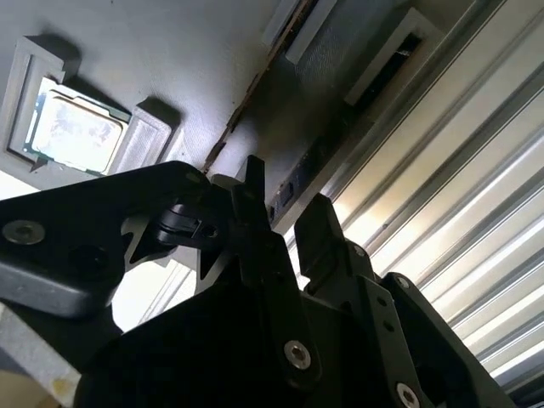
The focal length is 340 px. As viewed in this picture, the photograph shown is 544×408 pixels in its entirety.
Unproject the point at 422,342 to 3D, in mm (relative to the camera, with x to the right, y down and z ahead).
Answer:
(42, 38, 91)

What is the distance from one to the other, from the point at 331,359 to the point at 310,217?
72 millimetres

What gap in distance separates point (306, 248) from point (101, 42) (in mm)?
118

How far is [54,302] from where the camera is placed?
61 millimetres

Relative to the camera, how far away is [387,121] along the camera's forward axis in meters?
0.153

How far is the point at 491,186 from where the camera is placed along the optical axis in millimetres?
166

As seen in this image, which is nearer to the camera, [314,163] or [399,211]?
[314,163]

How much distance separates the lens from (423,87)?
14.6 cm

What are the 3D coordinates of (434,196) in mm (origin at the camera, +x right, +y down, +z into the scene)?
(83, -3, 170)

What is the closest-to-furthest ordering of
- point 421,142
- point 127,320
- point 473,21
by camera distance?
point 473,21
point 421,142
point 127,320

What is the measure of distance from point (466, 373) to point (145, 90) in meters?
0.150

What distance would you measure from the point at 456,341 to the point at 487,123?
0.350 ft

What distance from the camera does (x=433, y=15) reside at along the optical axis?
0.417ft

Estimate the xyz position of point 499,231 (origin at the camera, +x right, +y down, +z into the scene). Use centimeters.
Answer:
(12.2, 1.5, 17.8)

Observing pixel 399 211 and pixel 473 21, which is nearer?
pixel 473 21

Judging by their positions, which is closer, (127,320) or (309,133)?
(309,133)

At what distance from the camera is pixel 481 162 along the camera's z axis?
0.526 feet

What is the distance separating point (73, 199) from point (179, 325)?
0.039 meters

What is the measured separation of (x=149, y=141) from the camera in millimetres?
147

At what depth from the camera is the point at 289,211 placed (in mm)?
146

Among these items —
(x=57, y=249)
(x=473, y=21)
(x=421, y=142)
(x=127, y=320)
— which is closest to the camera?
(x=57, y=249)

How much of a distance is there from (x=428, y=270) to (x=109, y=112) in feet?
0.607

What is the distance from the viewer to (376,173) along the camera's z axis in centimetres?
16.5
